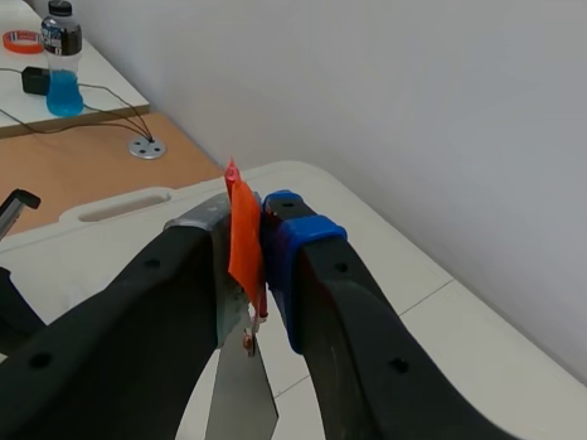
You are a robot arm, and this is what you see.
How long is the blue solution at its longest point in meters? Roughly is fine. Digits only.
0.09
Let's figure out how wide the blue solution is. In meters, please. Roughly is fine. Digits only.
0.06
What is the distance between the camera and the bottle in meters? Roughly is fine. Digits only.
0.89
